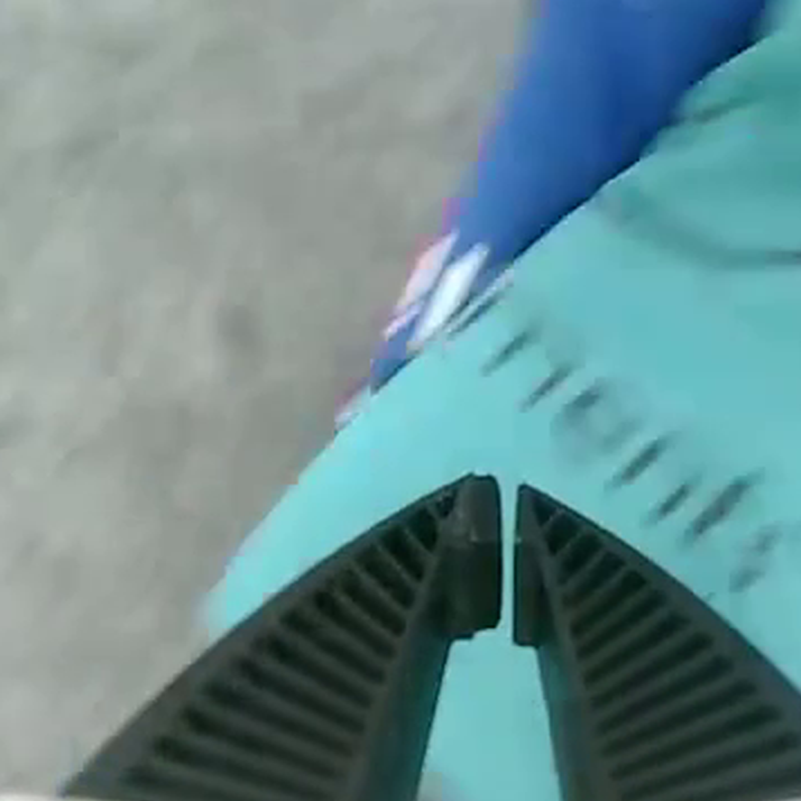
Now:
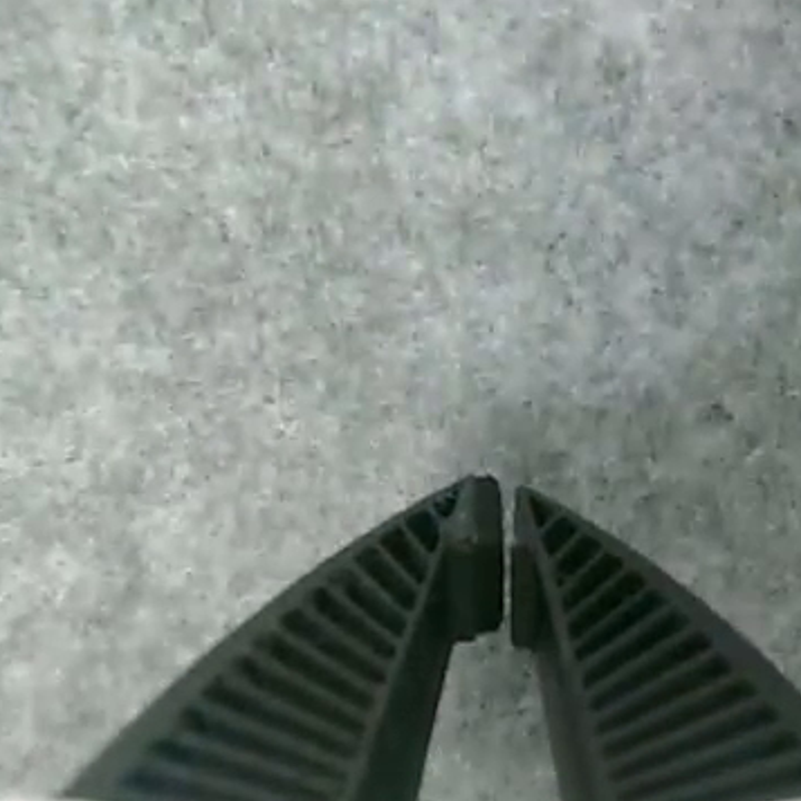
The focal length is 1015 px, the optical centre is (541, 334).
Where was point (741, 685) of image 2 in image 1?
on the gripper
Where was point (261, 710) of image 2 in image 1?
on the gripper
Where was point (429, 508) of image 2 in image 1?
on the gripper
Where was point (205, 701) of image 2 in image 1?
on the gripper
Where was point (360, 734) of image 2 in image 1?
on the gripper
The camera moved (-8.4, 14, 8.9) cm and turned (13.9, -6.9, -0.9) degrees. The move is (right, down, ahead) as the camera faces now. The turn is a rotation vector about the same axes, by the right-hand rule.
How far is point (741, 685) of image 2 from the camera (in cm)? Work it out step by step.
Match in image 1: it moves with the camera, so can't triangulate
Depth ≈ 9.0 cm
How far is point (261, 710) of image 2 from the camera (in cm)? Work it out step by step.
Match in image 1: it moves with the camera, so can't triangulate
Depth ≈ 8.8 cm
